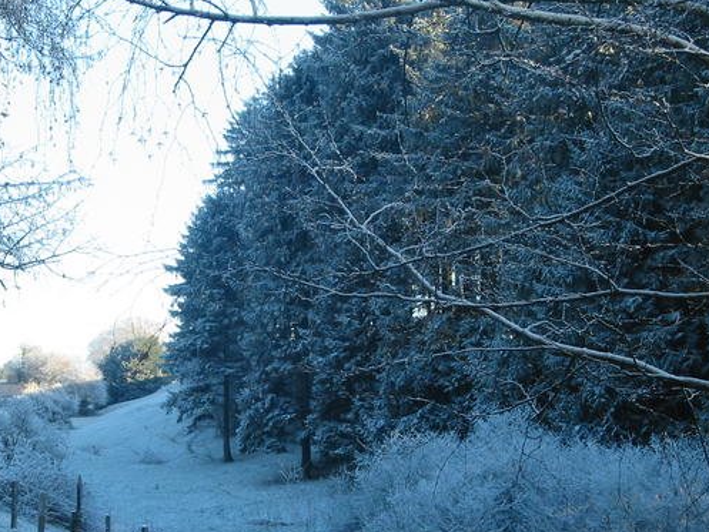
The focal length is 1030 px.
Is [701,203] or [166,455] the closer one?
[701,203]

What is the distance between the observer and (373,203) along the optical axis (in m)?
6.05

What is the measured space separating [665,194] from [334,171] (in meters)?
1.97

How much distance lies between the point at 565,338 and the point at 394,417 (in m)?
25.0

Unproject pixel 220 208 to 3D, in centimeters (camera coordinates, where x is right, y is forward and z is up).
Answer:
(-82, 631, 35)

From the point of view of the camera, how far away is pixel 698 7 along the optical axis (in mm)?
3915

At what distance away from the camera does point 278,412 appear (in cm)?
4410

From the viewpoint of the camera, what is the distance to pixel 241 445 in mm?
45710

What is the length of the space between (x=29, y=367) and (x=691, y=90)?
67.7m

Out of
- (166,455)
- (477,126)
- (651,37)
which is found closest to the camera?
(651,37)

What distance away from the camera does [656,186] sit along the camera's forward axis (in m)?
5.04

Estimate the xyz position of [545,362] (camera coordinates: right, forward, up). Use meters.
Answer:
(2.71, 14.62, -1.38)

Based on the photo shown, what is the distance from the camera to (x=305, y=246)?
874 cm

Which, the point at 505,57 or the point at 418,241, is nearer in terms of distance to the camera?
the point at 505,57

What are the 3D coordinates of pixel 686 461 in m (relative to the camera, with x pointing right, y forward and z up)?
(4.96, 15.39, -2.92)

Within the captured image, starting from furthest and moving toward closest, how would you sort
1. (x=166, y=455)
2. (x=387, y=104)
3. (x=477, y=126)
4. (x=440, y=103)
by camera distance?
(x=166, y=455) > (x=387, y=104) > (x=477, y=126) > (x=440, y=103)

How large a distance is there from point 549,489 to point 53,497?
16.6 metres

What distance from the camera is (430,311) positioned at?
17.5 ft

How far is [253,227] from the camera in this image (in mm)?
6428

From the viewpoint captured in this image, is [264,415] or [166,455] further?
[166,455]

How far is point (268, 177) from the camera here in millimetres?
5270

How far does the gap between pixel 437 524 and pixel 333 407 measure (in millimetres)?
24096

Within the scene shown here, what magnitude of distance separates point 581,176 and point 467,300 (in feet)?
5.37
